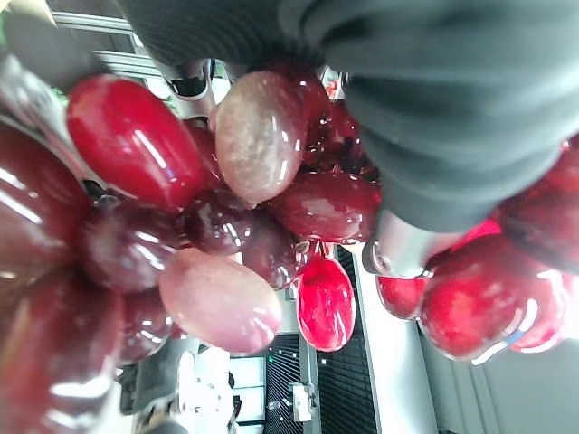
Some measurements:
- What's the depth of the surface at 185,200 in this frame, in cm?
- 7.5 centimetres
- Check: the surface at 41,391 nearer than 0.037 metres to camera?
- No
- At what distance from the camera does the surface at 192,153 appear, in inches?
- 2.9 inches
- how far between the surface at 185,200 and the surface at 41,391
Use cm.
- 5.4 centimetres
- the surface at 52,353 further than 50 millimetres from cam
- Yes
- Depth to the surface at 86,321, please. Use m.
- 0.073 metres
